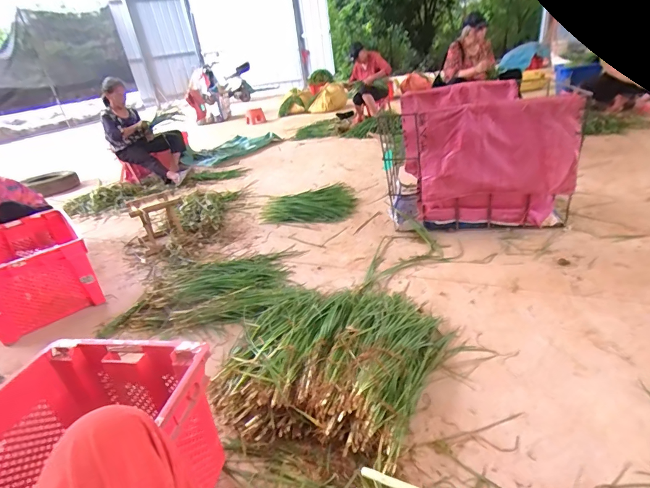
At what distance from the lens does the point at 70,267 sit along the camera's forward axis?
1514 millimetres

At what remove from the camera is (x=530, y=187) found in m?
1.530

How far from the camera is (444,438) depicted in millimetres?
847

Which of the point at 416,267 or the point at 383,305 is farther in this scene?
the point at 416,267

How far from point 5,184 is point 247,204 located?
135.6 cm

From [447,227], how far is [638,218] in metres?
0.808

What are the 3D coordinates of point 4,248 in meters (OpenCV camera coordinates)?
(-1.690, 0.021, 1.918)

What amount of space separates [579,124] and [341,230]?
3.536ft

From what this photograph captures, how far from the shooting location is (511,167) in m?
1.496

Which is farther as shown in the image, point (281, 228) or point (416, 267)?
point (281, 228)

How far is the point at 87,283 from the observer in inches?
62.38

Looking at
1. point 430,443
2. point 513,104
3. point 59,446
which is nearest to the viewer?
point 59,446

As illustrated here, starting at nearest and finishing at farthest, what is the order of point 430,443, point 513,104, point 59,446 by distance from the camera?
point 59,446
point 430,443
point 513,104

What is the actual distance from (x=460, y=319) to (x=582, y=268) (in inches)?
21.23

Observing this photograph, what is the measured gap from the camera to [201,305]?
1390 mm

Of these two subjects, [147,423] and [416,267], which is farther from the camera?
[416,267]

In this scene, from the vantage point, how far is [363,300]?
1.268m

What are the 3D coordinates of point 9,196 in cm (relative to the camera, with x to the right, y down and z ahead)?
(-180.0, -26.9, 207.5)

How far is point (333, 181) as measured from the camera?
2.785m

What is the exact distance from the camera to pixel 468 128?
1.464 m

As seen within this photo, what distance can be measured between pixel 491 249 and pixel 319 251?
75.7 cm

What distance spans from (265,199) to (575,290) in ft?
5.796

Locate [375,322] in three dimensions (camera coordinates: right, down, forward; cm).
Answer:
(14.9, 23.5, 108.5)
